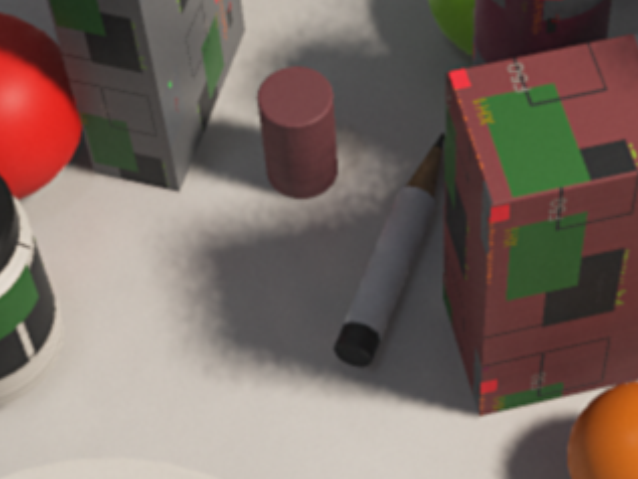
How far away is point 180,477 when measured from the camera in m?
0.670

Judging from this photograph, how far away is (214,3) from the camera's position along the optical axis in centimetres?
75.4

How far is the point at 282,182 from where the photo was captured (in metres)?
0.752

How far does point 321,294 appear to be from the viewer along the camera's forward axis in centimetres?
73.3

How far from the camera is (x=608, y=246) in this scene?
2.004ft

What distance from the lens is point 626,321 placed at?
2.162ft

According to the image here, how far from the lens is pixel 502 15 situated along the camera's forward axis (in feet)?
2.185

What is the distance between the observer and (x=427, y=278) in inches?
28.93
